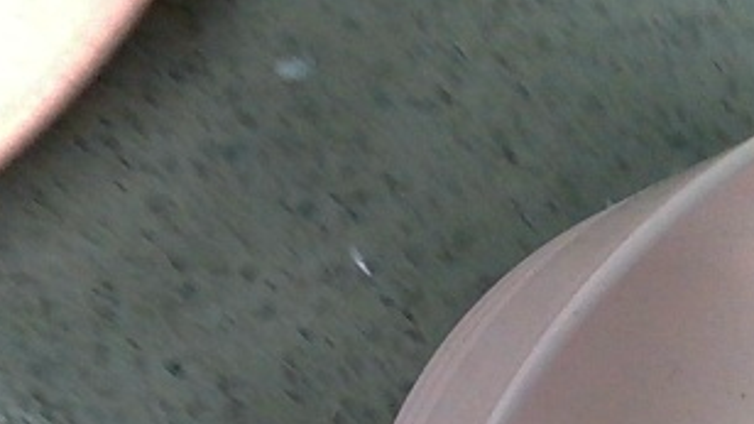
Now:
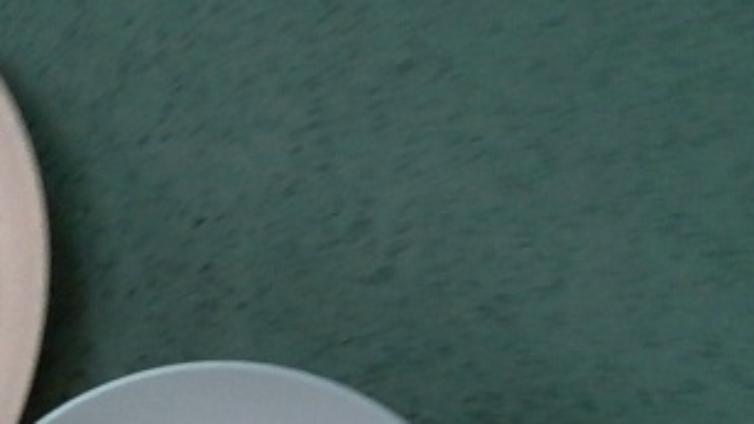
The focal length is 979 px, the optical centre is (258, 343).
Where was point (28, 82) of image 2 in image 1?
out of view
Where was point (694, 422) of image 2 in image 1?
out of view
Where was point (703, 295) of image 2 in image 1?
out of view
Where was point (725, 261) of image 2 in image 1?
out of view
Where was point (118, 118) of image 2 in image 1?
out of view
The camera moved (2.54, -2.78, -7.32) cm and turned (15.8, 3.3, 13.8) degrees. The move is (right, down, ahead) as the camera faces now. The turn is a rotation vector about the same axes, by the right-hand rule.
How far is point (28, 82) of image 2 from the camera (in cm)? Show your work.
In image 1: out of view, so can't triangulate
Depth by eye ≈ 27.3 cm
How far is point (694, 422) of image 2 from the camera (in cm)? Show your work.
In image 1: out of view, so can't triangulate
Depth by eye ≈ 23.9 cm
